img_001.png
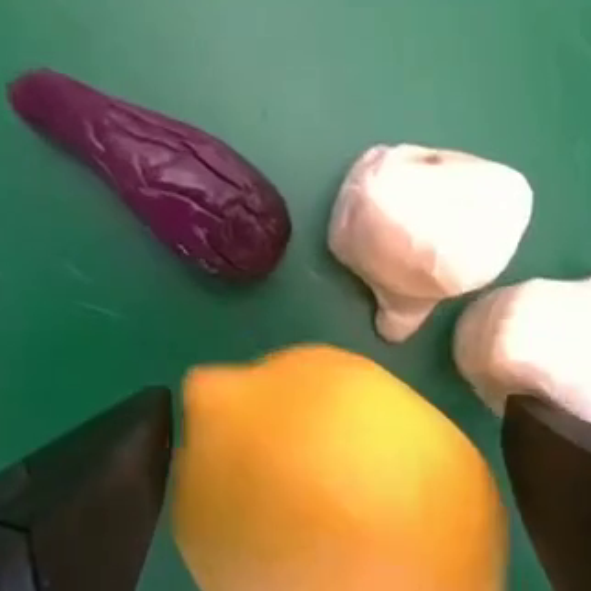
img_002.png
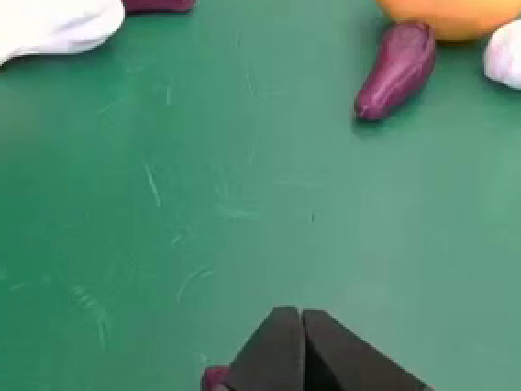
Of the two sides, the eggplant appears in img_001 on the left.
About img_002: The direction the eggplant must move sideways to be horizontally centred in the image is left.
